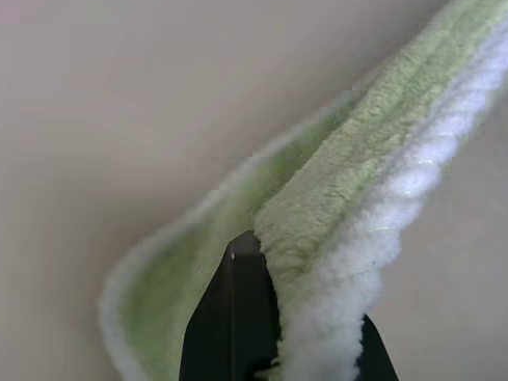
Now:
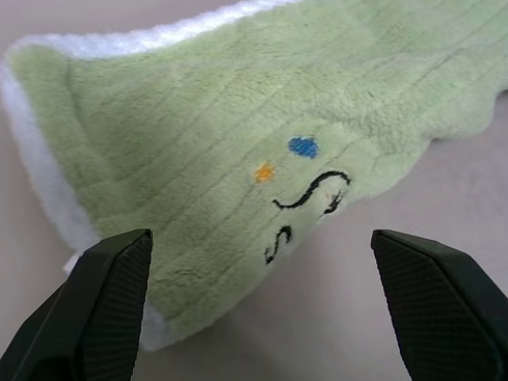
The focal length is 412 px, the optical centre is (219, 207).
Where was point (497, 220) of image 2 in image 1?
[433, 285]
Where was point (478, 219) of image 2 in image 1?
[417, 289]
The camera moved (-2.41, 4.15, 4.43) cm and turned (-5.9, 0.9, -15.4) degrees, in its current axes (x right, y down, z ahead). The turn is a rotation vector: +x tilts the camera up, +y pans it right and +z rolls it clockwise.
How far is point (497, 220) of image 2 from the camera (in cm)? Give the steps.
Match in image 1: (433, 285)
Lens distortion: small
Corrected for the turn = (433, 285) rotated by (5.9, -0.9, 15.4) degrees = (399, 293)
Parallax in x = 399 − 497 = -98 px
Pixels from centre = 399 − 219 = 180 px
Depth = (focal length × move right − pixels from centre × move ahead) / parallax = (412 × (-2.41) − 180 × 4.43) / (-98) = (-992.92 − 797.4) / (-98) = -1790.32 / (-98) = 18.3 cm
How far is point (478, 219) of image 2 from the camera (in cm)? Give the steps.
Match in image 1: (417, 289)
Lens distortion: small
Corrected for the turn = (417, 289) rotated by (5.9, -0.9, 15.4) degrees = (383, 293)
Parallax in x = 383 − 478 = -95 px
Pixels from centre = 383 − 219 = 164 px
Depth = (focal length × move right − pixels from centre × move ahead) / parallax = (412 × (-2.41) − 164 × 4.43) / (-95) = (-992.92 − 726.52) / (-95) = -1719.44 / (-95) = 18.1 cm
